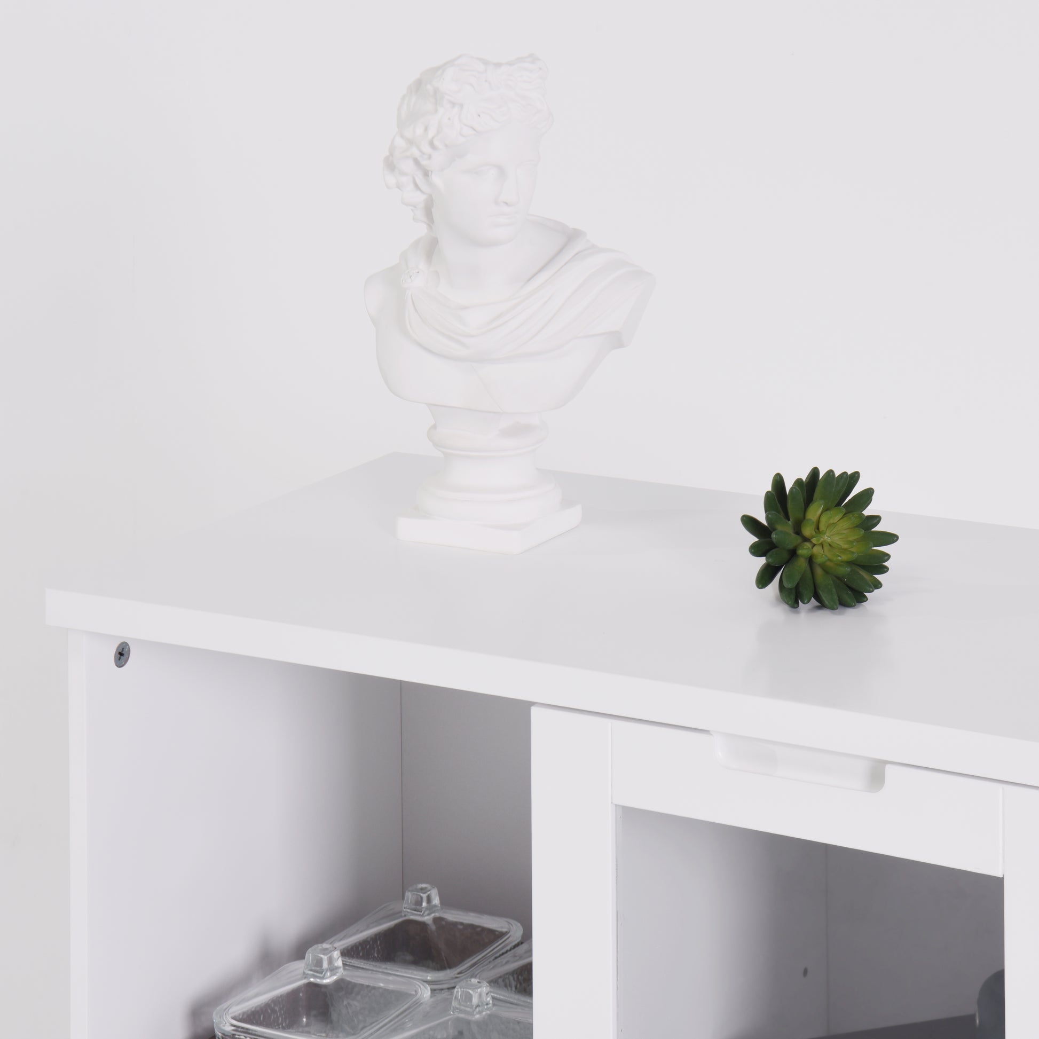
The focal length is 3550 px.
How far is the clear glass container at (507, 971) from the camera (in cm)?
201.0
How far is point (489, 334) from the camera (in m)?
1.91
